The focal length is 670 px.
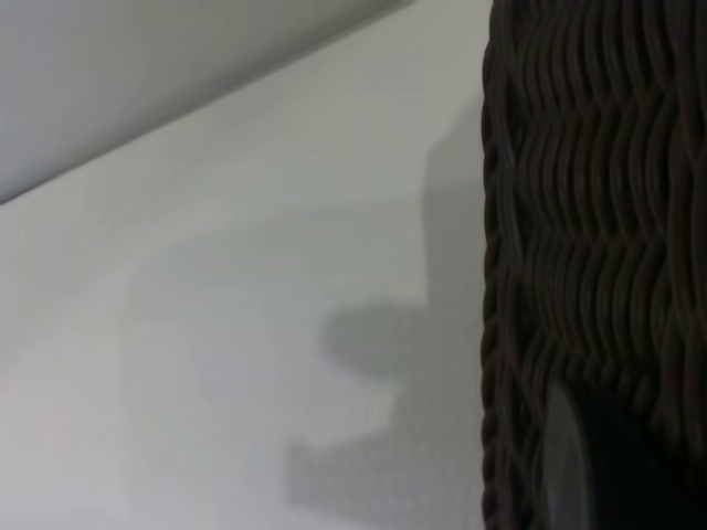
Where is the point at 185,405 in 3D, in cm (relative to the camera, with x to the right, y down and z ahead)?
(-8.6, 6.5, 33.1)

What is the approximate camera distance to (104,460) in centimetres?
33.0

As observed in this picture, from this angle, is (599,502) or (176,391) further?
(176,391)

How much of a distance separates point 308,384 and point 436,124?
14.5 centimetres

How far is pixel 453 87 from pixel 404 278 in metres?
0.10

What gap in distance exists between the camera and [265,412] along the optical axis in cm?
32.5

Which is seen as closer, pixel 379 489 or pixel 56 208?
pixel 379 489

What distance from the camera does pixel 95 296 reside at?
34.8 centimetres

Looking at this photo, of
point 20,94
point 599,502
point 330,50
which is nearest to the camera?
point 599,502

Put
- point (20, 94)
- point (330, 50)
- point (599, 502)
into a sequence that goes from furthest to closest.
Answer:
point (330, 50), point (20, 94), point (599, 502)

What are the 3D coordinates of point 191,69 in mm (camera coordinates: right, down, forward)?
(-85, -103, 342)

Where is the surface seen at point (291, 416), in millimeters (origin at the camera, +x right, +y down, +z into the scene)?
(-33, 69, 323)

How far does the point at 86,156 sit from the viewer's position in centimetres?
37.0

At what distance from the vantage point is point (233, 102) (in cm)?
36.1

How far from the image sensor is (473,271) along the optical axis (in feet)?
1.07

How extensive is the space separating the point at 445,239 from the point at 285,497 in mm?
144

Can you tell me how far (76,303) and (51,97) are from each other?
0.10 metres

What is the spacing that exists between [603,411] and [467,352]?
8.16 inches

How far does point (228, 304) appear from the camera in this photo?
0.34 meters

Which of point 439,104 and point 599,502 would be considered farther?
point 439,104

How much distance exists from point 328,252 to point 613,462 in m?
0.25

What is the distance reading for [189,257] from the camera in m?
0.35

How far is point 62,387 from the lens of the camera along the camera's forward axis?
341 mm
